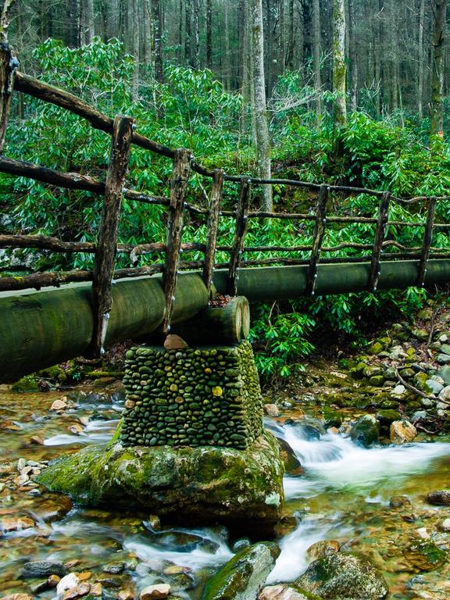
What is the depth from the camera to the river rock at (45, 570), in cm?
479.7
